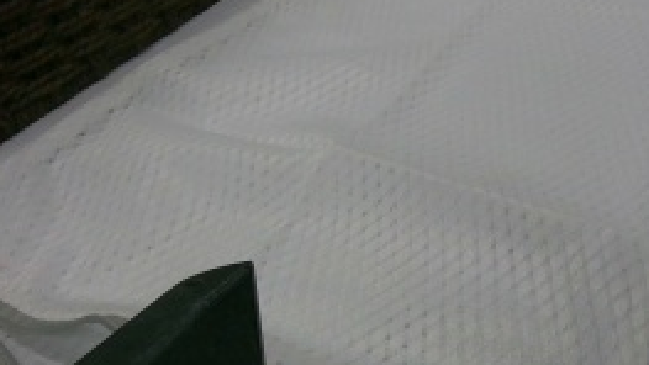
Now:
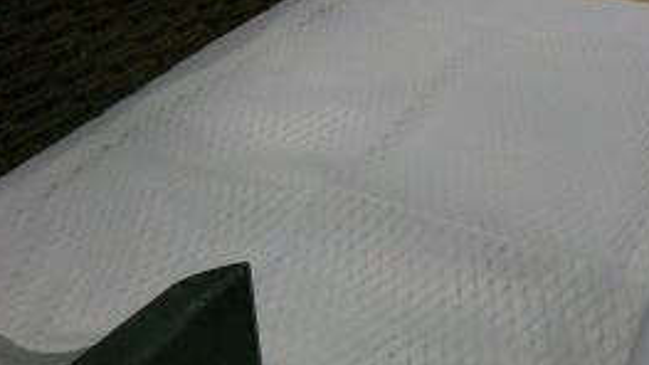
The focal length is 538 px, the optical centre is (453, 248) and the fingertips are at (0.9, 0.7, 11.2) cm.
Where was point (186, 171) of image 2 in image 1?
[192, 134]
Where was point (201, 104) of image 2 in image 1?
[208, 66]
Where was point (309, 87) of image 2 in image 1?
[320, 47]
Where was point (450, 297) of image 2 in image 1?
[468, 266]
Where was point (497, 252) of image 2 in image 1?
[517, 219]
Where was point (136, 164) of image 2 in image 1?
[142, 127]
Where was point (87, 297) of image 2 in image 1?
[92, 264]
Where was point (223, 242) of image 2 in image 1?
[231, 208]
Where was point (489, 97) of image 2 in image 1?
[509, 57]
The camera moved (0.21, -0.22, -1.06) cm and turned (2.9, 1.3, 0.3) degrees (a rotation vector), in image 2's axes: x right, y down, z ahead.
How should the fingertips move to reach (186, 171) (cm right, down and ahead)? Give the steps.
Match in image 1: (192, 134)
Lens distortion: small
Corrected for the turn = (192, 134) rotated by (-2.9, -1.3, -0.3) degrees = (179, 162)
Disparity in y = 162 - 171 = -9 px, too small to triangulate
Depth ≈ 26.2 cm
Right of the camera = (x - centre x) * depth / focal length = (186 - 453) * 26.2 / 538 = -13.0 cm
Down from the camera = (y - centre y) * depth / focal length = (171 - 248) * 26.2 / 538 = -3.7 cm
Offset = (right, down, depth) - fingertips = (-13.0, -3.7, 26.2) - (0.9, 0.7, 11.2) = (-13.9, -4.4, 15.0) cm
If I closed now, would that point be between the fingertips? no
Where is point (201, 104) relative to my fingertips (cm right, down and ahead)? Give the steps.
Match in image 1: (208, 66)
Lens distortion: small
Corrected for the turn = (208, 66) rotated by (-2.9, -1.3, -0.3) degrees = (196, 95)
Disparity in y = 95 - 104 = -9 px, too small to triangulate
Depth ≈ 30.3 cm
Right of the camera = (x - centre x) * depth / focal length = (201 - 453) * 30.3 / 538 = -14.2 cm
Down from the camera = (y - centre y) * depth / focal length = (104 - 248) * 30.3 / 538 = -8.1 cm
Offset = (right, down, depth) - fingertips = (-14.2, -8.1, 30.3) - (0.9, 0.7, 11.2) = (-15.1, -8.8, 19.1) cm
If I closed now, would that point be between the fingertips? no
